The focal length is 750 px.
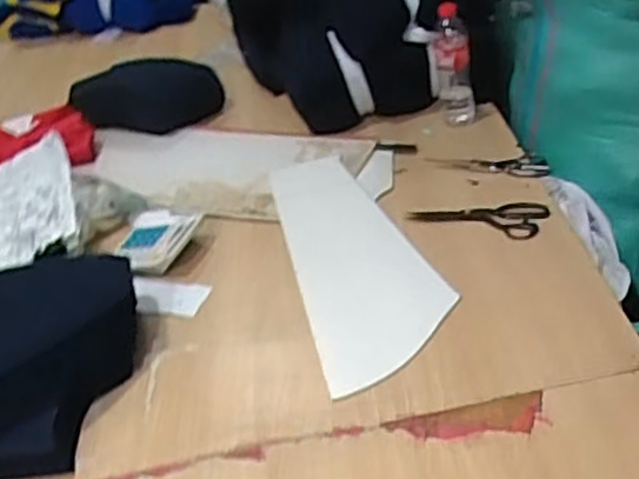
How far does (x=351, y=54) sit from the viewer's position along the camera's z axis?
1402 millimetres

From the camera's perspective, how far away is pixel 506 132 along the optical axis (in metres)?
1.346

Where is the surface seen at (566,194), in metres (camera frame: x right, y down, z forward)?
(0.420, -0.076, 1.240)

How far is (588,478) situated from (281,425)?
1.149 feet

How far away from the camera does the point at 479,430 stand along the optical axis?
0.810 m

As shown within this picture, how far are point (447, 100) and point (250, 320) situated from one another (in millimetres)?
614

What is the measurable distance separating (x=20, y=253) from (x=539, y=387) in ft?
2.708

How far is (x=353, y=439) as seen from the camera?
838mm

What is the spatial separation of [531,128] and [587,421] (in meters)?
0.636

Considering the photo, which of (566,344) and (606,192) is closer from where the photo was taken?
(566,344)

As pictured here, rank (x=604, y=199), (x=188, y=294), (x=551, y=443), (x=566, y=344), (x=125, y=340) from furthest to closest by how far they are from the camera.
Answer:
1. (x=604, y=199)
2. (x=188, y=294)
3. (x=125, y=340)
4. (x=566, y=344)
5. (x=551, y=443)

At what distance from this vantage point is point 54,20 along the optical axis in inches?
88.96

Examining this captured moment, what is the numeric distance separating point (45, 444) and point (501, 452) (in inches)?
20.42

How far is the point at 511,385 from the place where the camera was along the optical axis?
853 mm

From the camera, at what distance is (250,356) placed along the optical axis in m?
0.990

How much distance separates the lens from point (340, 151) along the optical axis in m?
1.388

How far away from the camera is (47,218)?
127.2 cm

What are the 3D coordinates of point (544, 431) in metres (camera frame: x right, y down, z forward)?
(0.247, 0.210, 0.788)

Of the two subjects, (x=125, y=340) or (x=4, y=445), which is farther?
(x=125, y=340)

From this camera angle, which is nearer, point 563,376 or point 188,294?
point 563,376

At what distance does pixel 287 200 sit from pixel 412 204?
0.779ft

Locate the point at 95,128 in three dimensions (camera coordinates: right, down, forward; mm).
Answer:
(-427, -212, 1591)

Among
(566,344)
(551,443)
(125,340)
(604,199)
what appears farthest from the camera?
(604,199)
